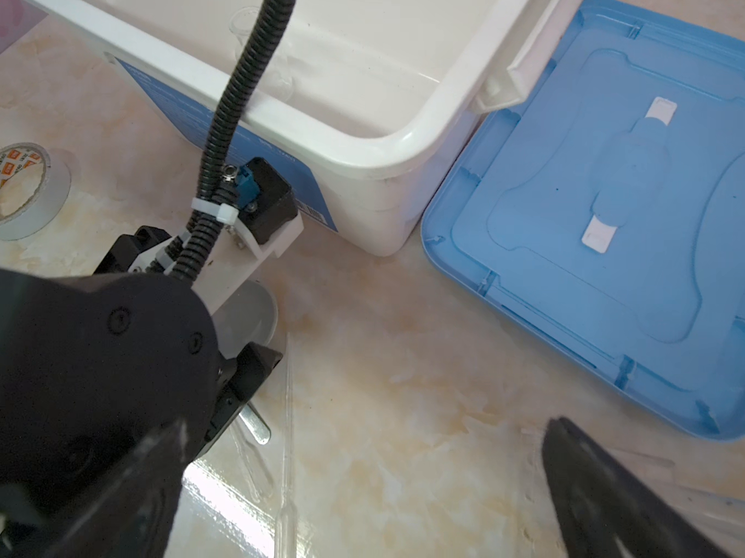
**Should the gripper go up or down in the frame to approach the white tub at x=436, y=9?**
up

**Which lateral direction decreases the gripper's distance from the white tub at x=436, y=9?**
right

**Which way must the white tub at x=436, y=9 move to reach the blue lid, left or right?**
right

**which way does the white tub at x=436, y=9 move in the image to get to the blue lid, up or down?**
down

